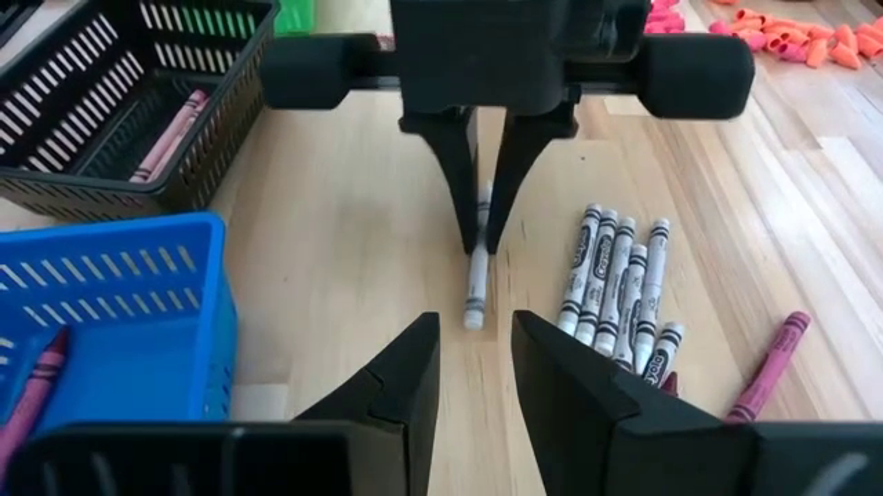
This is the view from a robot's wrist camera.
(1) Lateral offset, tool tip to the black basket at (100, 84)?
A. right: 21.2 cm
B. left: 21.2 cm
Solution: B. left: 21.2 cm
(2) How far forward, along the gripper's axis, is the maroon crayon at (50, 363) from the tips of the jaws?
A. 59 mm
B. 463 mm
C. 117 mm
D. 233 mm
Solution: A. 59 mm
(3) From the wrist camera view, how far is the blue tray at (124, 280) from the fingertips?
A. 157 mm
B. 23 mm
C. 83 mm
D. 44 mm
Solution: A. 157 mm
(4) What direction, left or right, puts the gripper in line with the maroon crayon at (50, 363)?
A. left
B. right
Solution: A. left
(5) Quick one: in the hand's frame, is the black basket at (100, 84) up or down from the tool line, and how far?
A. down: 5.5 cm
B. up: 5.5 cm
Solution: B. up: 5.5 cm
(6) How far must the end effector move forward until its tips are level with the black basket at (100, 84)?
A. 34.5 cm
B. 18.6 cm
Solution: B. 18.6 cm
